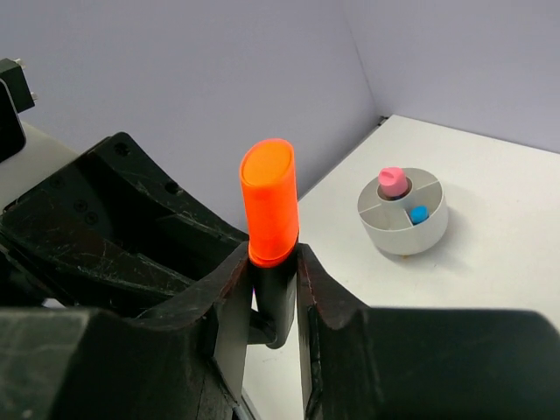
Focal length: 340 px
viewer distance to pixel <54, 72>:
0.542 m
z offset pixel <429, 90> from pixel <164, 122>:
0.102 m
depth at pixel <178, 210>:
0.172 m
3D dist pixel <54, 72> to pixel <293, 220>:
0.606 m
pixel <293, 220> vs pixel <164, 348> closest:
pixel <164, 348>
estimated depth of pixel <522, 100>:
0.608 m
